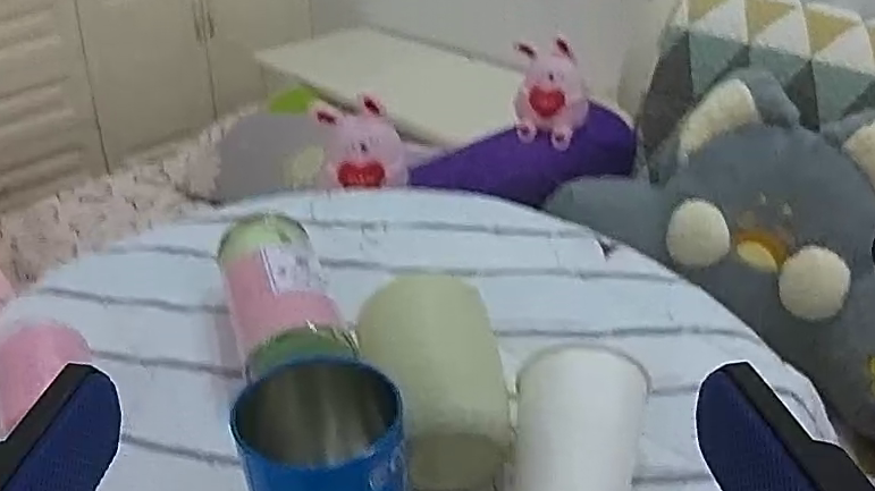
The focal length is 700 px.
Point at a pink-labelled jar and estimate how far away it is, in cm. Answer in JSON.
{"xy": [270, 269], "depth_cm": 41.7}
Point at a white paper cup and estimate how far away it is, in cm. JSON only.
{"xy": [579, 396], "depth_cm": 31.3}
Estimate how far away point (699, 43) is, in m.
1.047
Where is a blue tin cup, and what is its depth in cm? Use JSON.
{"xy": [320, 432], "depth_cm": 27.5}
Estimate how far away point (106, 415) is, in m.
0.104
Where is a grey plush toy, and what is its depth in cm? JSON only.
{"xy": [768, 212], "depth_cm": 82.3}
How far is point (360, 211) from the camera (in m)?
0.602
